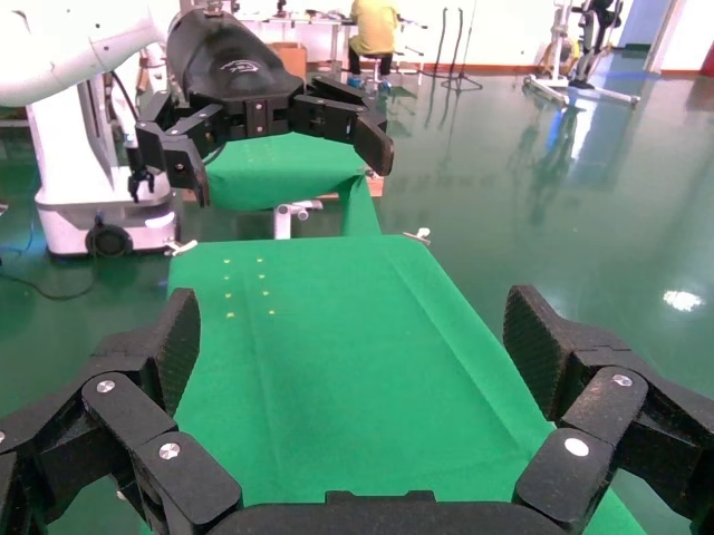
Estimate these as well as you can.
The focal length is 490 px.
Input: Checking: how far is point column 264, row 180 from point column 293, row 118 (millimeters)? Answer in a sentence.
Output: That's roughly 1160 mm.
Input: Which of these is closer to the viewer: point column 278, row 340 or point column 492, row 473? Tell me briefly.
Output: Point column 492, row 473, I think.
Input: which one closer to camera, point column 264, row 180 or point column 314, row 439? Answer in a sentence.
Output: I'd say point column 314, row 439.
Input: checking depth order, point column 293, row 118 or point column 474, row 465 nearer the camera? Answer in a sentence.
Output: The closer one is point column 293, row 118.
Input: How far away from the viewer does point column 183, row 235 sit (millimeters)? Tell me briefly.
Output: Close to 2145 mm.
